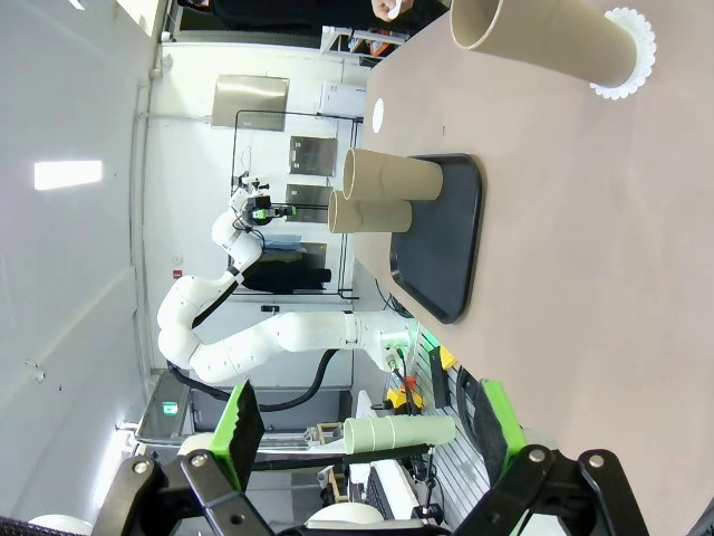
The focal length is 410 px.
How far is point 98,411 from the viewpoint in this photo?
2.908 metres

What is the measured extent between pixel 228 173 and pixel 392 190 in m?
3.849

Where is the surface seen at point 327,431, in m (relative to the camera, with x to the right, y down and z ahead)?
(-0.370, 1.592, 4.014)

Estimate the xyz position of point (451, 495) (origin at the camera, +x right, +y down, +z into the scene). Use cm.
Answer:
(21.1, 51.7, 86.0)

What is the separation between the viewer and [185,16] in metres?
3.563

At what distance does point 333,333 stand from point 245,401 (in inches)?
38.65

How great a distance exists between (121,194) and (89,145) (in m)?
0.857

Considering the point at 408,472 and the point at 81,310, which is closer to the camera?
the point at 408,472

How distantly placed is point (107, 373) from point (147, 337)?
1.067 m

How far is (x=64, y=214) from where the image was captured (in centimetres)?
231.0

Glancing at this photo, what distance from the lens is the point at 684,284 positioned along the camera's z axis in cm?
24.3

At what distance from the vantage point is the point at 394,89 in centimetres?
92.2

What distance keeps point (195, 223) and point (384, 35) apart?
8.851ft

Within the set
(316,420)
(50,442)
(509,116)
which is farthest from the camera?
(316,420)

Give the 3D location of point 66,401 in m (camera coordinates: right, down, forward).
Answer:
(-2.092, 0.865, 2.224)

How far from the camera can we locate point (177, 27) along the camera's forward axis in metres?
3.546

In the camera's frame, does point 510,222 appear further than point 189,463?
Yes

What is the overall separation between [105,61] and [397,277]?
324.4 cm

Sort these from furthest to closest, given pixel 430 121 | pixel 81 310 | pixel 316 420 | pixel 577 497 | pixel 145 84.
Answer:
pixel 316 420 → pixel 145 84 → pixel 81 310 → pixel 430 121 → pixel 577 497

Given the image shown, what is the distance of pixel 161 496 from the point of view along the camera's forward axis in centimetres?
8.4

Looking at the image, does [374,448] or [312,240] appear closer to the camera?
[374,448]

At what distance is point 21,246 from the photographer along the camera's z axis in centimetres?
178.6

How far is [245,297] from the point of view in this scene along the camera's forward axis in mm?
4370
